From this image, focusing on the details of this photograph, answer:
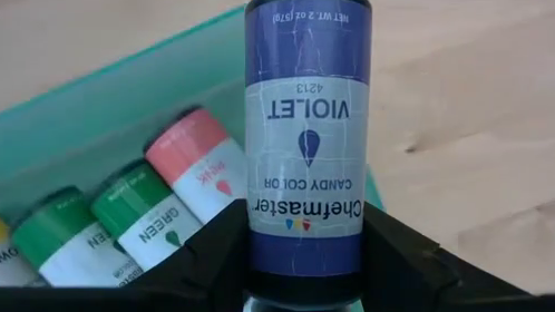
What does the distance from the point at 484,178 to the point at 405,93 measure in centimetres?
6.3

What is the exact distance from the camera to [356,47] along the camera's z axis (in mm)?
84

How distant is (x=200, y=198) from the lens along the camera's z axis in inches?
6.25

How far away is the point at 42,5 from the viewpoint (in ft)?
0.613

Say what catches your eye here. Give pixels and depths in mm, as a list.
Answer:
- teal tray (72, 117): 189 mm

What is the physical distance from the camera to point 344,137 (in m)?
0.084

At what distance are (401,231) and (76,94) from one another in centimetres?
17.9

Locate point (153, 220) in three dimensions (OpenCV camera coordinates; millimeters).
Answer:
(-55, 28, 157)

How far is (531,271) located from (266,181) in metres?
0.189

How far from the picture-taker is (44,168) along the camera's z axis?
0.619ft

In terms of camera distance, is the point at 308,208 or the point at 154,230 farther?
the point at 154,230

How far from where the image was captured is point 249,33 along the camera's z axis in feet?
0.296

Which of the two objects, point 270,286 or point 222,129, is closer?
point 270,286

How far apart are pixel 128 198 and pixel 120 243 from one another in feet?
0.069

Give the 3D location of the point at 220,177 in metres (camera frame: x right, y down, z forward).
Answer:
(-0.026, 0.010, 0.160)

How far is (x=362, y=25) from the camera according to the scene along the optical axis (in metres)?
0.086

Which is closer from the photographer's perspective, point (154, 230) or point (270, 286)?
point (270, 286)

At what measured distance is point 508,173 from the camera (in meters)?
0.198
